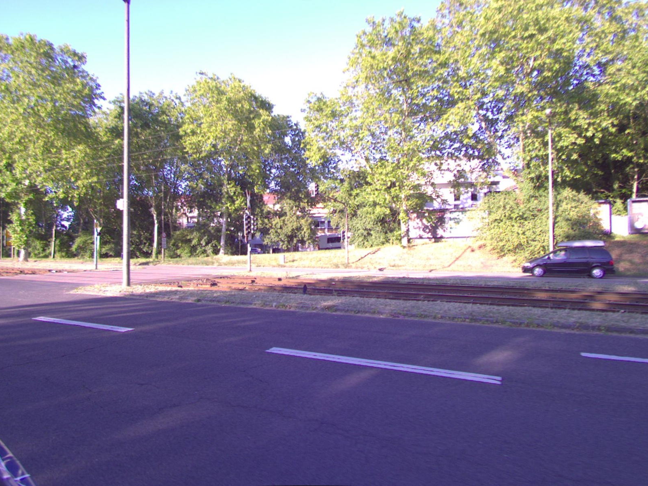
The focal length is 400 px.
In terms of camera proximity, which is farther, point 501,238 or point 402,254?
point 402,254

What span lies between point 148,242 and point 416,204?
40240 mm

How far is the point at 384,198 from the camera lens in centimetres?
3467

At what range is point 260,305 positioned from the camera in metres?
9.99

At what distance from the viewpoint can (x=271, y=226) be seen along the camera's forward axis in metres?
45.8

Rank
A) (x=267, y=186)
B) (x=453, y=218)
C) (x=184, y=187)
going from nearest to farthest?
1. (x=453, y=218)
2. (x=267, y=186)
3. (x=184, y=187)

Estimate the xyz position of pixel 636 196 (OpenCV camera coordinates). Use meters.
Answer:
(26.26, -3.83, 35.02)

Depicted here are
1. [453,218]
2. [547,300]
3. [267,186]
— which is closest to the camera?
[547,300]

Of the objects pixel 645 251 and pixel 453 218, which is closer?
pixel 645 251

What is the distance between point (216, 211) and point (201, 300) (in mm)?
33776

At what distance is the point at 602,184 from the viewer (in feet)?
131

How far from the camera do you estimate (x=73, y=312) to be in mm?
9291

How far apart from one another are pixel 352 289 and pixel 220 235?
31350 millimetres

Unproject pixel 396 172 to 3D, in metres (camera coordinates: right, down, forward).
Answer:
(5.97, -5.63, 33.60)

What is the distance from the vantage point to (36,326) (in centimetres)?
749

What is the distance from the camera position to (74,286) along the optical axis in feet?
51.8

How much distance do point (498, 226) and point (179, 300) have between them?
86.6 feet

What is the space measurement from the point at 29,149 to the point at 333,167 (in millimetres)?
31148

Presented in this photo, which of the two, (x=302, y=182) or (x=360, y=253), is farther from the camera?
(x=302, y=182)

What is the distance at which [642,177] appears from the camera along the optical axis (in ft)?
128

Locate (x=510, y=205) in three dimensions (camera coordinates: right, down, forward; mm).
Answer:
(14011, -2785, 30913)

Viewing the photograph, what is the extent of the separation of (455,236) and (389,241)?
6.43m

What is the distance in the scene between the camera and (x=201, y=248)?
54.5 metres
